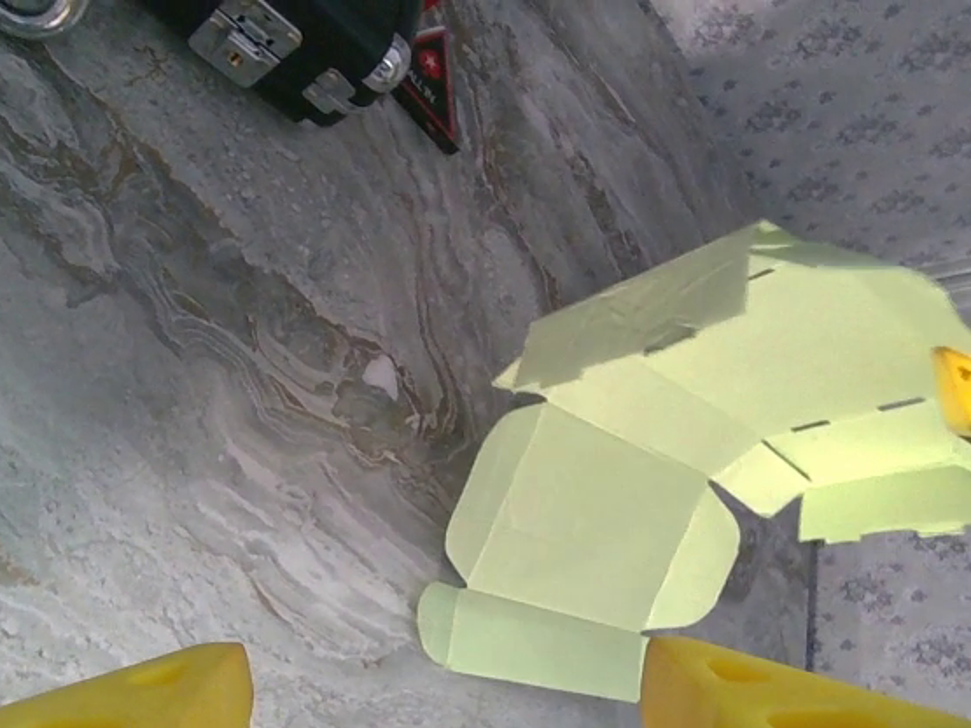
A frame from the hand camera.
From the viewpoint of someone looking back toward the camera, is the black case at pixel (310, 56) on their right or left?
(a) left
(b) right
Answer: (b)
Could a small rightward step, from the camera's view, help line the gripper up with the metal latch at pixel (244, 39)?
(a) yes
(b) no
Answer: (b)
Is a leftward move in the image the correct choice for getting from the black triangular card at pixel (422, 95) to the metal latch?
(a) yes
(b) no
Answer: (a)
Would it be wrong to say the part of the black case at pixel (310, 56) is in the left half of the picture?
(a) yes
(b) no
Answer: (b)
